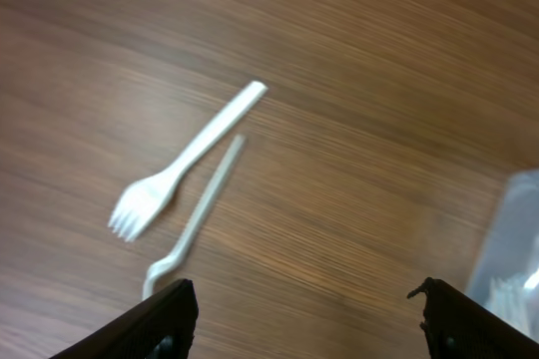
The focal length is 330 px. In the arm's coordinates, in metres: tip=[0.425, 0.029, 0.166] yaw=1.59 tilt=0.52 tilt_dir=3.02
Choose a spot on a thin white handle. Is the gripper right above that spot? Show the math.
Thin white handle: at (225, 120)
Where the gripper would land: (294, 233)
Offset right in the image ≈ -0.059 m
Offset up in the image ≈ 0.093 m
Image right, in the arm's axes = (cos(yaw), sin(yaw)) = (cos(1.59), sin(1.59)) = (-0.019, 1.000)
Image up, in the arm's axes = (-sin(yaw), cos(yaw)) = (-1.000, -0.019)
Move = offset right * image right + offset up * image up = -0.059 * (-0.019, 1.000) + 0.093 * (-1.000, -0.019) = (-0.092, -0.061) m
Target = tip + move = (0.425, 0.029) + (-0.092, -0.061) = (0.333, -0.032) m
Length of the move = sqrt((-0.092)^2 + (-0.061)^2) = 0.110 m
Lined up (within 0.02 m)? 0.110 >= 0.02, so no
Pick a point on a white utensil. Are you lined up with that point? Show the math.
White utensil: at (171, 260)
Where the gripper would land: (294, 233)
Offset right in the image ≈ -0.099 m
Offset up in the image ≈ -0.022 m
Image right, in the arm's axes = (cos(yaw), sin(yaw)) = (cos(1.59), sin(1.59)) = (-0.019, 1.000)
Image up, in the arm's axes = (-sin(yaw), cos(yaw)) = (-1.000, -0.019)
Move = offset right * image right + offset up * image up = -0.099 * (-0.019, 1.000) + (-0.022) * (-1.000, -0.019) = (0.024, -0.099) m
Target = tip + move = (0.425, 0.029) + (0.024, -0.099) = (0.449, -0.070) m
Length of the move = sqrt(0.024^2 + (-0.099)^2) = 0.102 m
Lined up (within 0.02 m)? 0.102 >= 0.02, so no
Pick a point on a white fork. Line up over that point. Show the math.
White fork: at (147, 194)
Where the gripper would land: (294, 233)
Offset right in the image ≈ -0.115 m
Offset up in the image ≈ 0.030 m
Image right, in the arm's axes = (cos(yaw), sin(yaw)) = (cos(1.59), sin(1.59)) = (-0.019, 1.000)
Image up, in the arm's axes = (-sin(yaw), cos(yaw)) = (-1.000, -0.019)
Move = offset right * image right + offset up * image up = -0.115 * (-0.019, 1.000) + 0.030 * (-1.000, -0.019) = (-0.028, -0.116) m
Target = tip + move = (0.425, 0.029) + (-0.028, -0.116) = (0.397, -0.087) m
Length of the move = sqrt((-0.028)^2 + (-0.116)^2) = 0.119 m
Lined up to begin with (within 0.02 m)? 0.119 >= 0.02, so no
